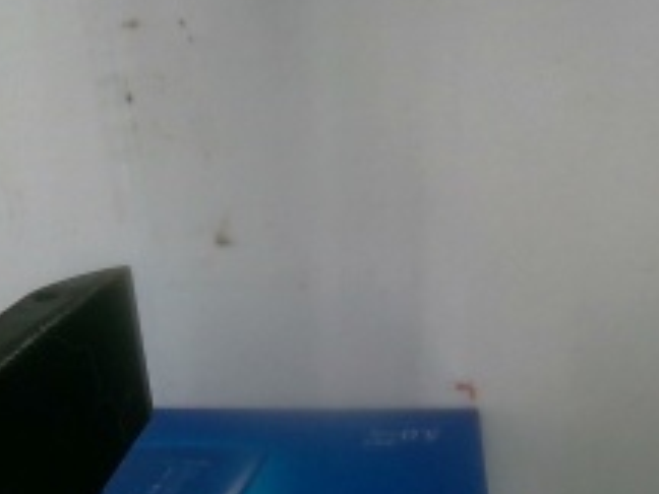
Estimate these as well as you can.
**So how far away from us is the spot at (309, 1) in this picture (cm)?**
approx. 28.9 centimetres

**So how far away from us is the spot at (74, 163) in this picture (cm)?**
approx. 32.2 centimetres

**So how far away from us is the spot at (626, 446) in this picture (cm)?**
approx. 30.2 centimetres

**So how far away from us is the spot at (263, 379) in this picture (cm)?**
approx. 32.7 centimetres

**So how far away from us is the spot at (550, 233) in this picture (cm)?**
approx. 28.9 centimetres

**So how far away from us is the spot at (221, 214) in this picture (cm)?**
approx. 31.4 centimetres

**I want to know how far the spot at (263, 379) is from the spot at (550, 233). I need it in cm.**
approx. 15.4 centimetres

